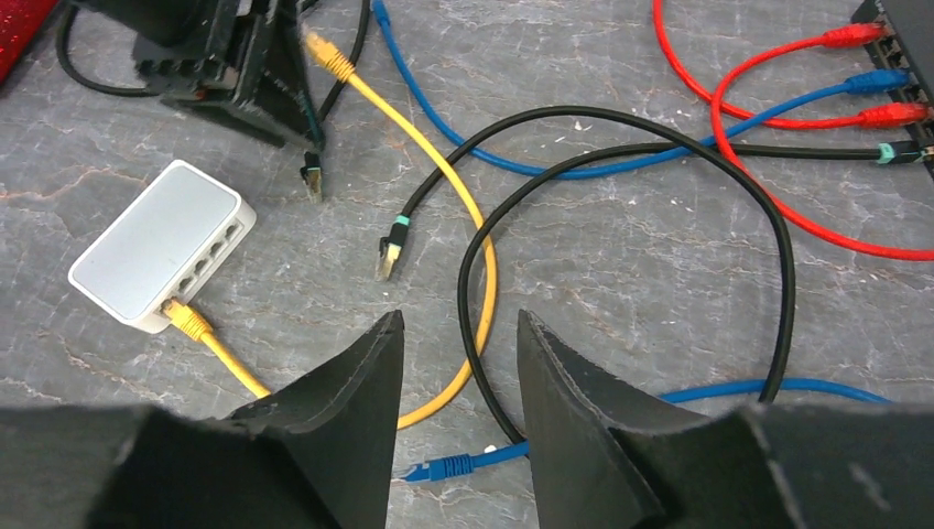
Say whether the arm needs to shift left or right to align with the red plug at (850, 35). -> right
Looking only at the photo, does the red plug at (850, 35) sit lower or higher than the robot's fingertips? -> higher
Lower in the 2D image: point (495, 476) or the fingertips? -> point (495, 476)
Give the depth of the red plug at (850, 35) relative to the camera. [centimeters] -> 33.3 centimetres
